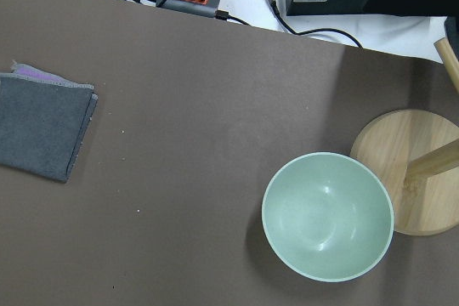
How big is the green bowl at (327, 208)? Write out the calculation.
Real size ≈ 13.3 cm
Edges: (280, 169), (375, 264)
Size in pixels = √((375 − 280)² + (264 − 169)²) = 134 px
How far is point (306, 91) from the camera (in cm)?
49.1
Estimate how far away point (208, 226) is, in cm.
46.2
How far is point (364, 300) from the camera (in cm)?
43.8
